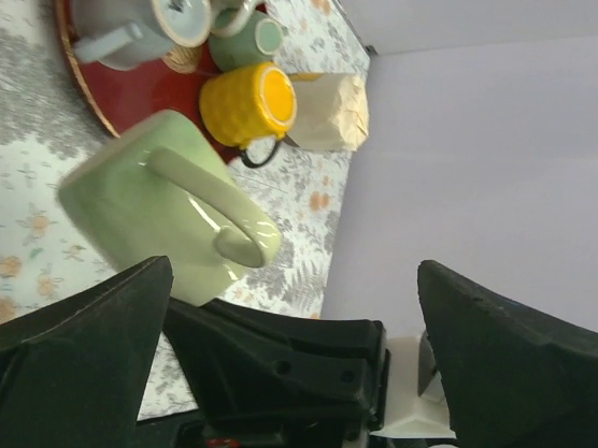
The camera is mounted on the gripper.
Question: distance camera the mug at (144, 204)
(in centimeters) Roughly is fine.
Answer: About 20cm.

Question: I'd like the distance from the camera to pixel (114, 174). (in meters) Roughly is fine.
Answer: 0.19m from the camera.

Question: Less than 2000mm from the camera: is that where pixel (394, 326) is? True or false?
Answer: True.

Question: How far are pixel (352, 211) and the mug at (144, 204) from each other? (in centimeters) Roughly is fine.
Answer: Just about 73cm.

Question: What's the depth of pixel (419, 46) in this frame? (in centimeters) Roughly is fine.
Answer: Pixel (419, 46) sits about 90cm away.

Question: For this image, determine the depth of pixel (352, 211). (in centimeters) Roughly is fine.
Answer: Approximately 91cm.

